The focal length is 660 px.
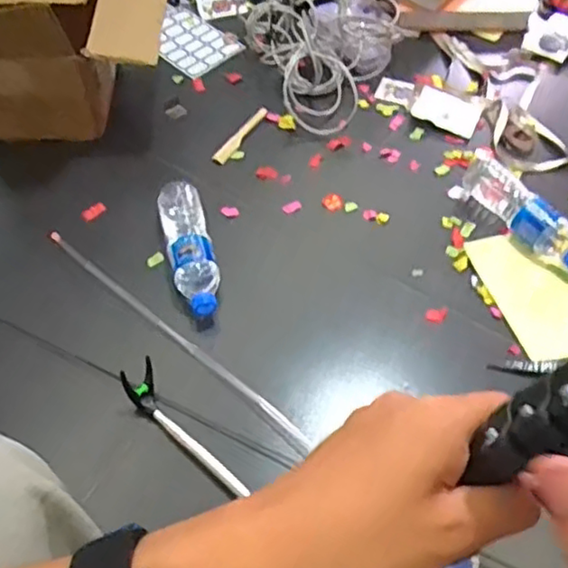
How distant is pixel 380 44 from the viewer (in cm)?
115.5

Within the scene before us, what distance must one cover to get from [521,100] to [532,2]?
0.264 m

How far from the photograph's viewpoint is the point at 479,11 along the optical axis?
1246mm

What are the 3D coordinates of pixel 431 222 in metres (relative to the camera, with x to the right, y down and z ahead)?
(0.220, -0.092, 0.988)

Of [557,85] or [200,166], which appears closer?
[200,166]

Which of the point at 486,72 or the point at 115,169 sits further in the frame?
the point at 486,72

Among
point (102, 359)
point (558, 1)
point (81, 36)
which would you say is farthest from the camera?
point (558, 1)

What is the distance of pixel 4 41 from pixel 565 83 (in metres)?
0.905

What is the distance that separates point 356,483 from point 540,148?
3.146ft

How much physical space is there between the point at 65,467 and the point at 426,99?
0.804 m

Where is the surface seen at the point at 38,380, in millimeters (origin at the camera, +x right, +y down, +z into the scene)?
(-311, 122, 841)

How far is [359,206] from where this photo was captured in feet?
3.303

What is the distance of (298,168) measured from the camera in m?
1.049

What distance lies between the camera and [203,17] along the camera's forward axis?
1266 mm

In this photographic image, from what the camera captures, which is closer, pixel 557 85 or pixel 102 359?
pixel 102 359

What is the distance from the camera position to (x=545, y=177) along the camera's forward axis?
104.1 cm

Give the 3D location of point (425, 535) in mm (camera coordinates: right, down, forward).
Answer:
(51, 90, 236)

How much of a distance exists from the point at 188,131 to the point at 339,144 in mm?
251

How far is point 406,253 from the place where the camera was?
961 millimetres

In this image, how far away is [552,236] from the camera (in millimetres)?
923

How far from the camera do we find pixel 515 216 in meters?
0.949

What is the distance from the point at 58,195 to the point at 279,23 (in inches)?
19.61

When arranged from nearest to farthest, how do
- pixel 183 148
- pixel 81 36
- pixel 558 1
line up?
pixel 81 36 → pixel 183 148 → pixel 558 1
